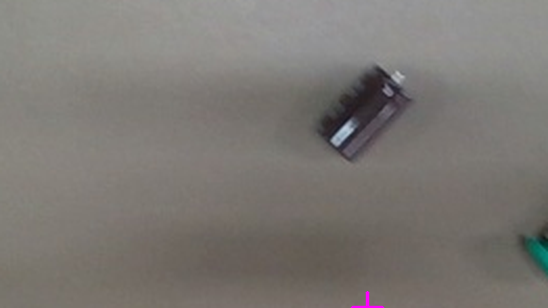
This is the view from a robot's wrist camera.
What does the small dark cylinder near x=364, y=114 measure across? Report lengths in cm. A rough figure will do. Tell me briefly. The small dark cylinder near x=364, y=114: about 3 cm.
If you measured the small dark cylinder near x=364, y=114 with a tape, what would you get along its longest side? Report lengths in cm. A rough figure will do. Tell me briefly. Approximately 6 cm.
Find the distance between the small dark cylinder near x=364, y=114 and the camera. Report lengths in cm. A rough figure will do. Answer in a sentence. The small dark cylinder near x=364, y=114 sits about 46 cm away.
